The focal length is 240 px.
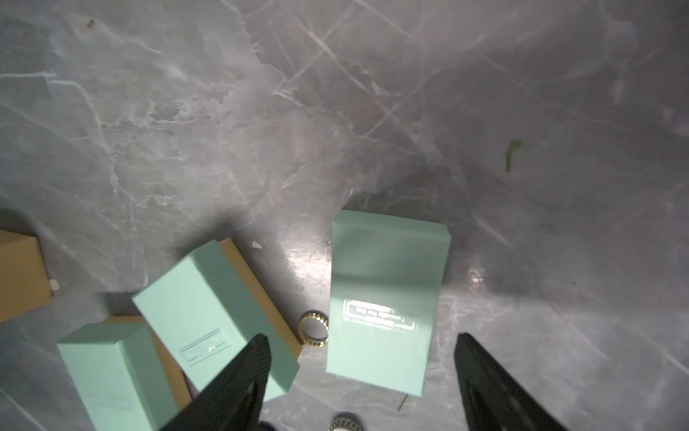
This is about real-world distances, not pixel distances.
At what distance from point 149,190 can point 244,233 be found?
6.5cm

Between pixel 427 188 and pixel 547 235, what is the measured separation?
0.179ft

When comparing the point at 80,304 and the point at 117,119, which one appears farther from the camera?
the point at 80,304

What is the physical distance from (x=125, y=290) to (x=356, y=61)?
20.7 cm

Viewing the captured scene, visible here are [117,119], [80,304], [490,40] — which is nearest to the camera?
[490,40]

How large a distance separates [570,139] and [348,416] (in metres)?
0.18

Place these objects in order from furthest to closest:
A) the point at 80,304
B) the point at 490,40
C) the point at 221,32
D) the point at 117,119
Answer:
the point at 80,304, the point at 117,119, the point at 221,32, the point at 490,40

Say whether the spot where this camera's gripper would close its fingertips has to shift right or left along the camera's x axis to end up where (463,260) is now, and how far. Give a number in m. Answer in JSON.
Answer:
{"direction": "right", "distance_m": 0.051}

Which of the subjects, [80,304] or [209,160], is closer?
[209,160]

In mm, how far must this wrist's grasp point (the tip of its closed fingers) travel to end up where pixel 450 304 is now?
55

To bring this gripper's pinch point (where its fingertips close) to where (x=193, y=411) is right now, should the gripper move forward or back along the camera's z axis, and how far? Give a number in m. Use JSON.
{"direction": "back", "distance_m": 0.035}

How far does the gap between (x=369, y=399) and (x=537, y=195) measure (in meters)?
0.14

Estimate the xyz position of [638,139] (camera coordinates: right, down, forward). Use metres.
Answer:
(0.109, -0.025, 0.093)

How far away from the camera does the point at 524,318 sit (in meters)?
0.12

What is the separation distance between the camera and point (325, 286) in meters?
0.14

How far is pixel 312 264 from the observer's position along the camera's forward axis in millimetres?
134

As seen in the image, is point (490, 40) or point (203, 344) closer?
point (490, 40)

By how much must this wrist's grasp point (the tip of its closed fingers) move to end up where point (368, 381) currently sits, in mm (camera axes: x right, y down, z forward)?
(6, 30, 28)

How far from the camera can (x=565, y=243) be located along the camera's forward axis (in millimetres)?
106

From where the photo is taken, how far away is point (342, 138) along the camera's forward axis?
4.53 inches

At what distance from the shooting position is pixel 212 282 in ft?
0.38

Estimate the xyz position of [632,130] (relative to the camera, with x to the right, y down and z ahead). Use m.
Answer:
(0.106, -0.029, 0.092)

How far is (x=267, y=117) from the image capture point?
0.394 ft

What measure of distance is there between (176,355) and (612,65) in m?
0.23

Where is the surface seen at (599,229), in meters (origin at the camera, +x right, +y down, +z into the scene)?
(0.103, 0.007, 0.102)

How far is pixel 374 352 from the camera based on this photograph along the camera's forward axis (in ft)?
0.39

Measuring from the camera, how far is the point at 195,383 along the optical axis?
5.24 inches
